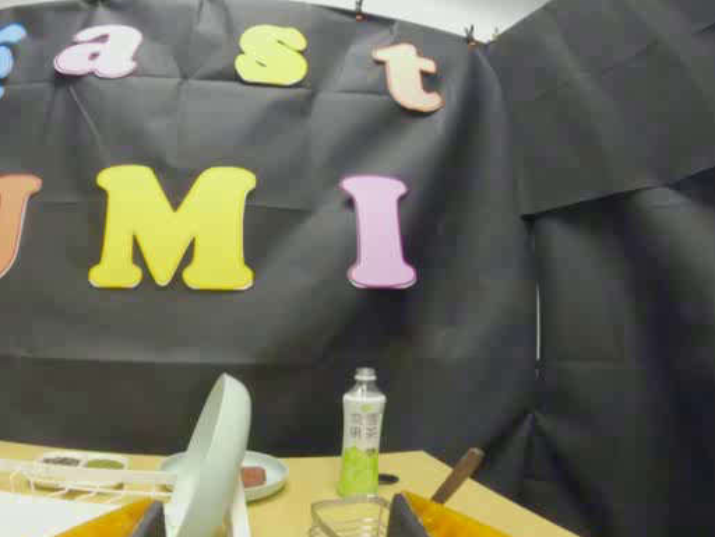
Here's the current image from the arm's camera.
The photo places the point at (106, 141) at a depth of 87.6 centimetres.
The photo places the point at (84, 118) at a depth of 86.5 centimetres.
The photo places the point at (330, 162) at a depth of 104.7 centimetres.
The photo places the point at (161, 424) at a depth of 78.1 centimetres.
